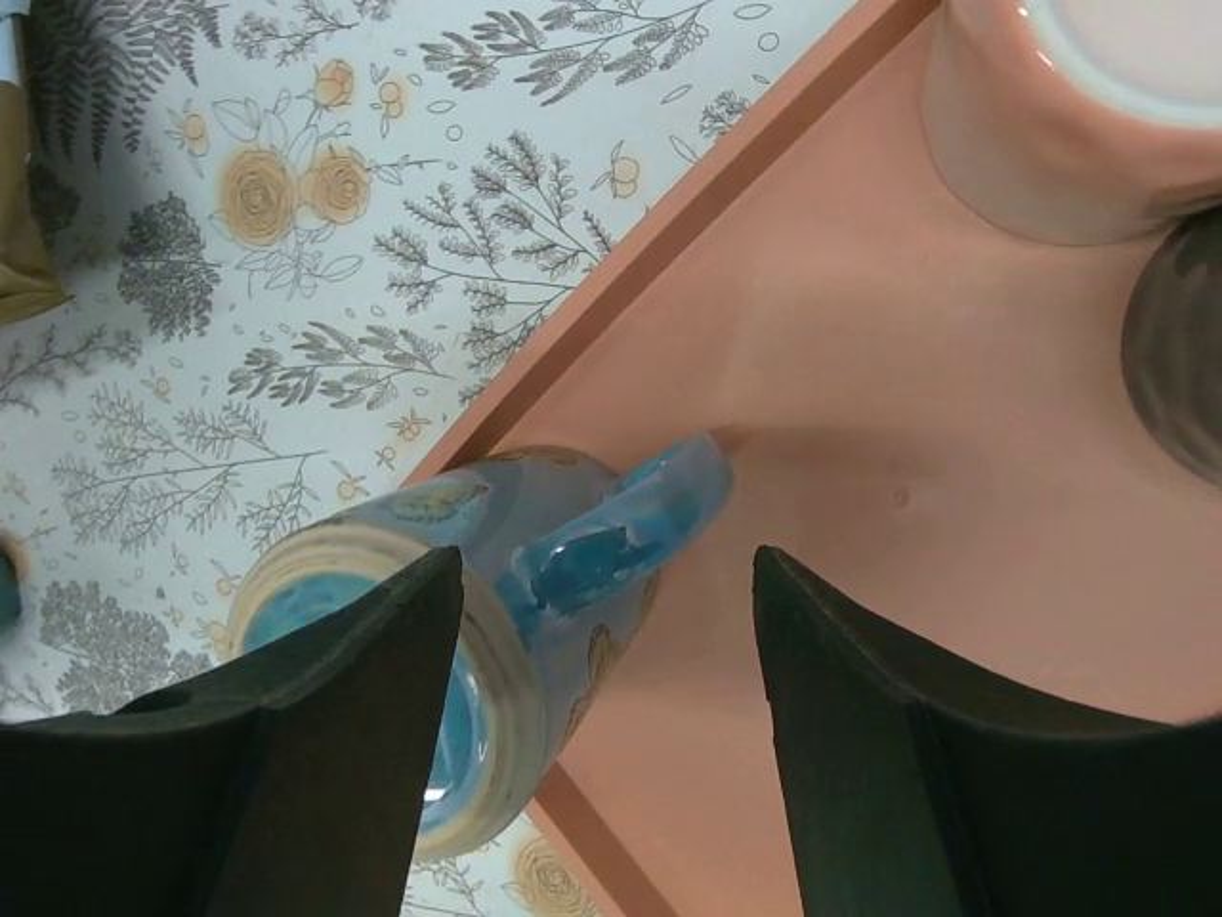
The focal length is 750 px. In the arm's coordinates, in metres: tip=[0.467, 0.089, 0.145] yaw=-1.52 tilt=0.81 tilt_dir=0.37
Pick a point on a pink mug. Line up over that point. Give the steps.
Pink mug: pixel (1070, 115)
Where the gripper would land: (631, 544)
Gap right in the picture ≈ 0.081 m
Gap up in the picture ≈ 0.082 m
Picture right, in the arm's axes = (cos(yaw), sin(yaw)) = (cos(-1.52), sin(-1.52)) = (0.051, -0.999)
Picture up, in the arm's axes = (-sin(yaw), cos(yaw)) = (0.999, 0.051)
Move = gap right × picture right + gap up × picture up = 0.081 × (0.051, -0.999) + 0.082 × (0.999, 0.051) = (0.086, -0.077) m
Target = tip + move = (0.467, 0.089) + (0.086, -0.077) = (0.553, 0.012) m
Length of the move = √(0.086² + (-0.077)²) = 0.115 m
Lined up already (within 0.02 m)? 0.115 ≥ 0.02, so no
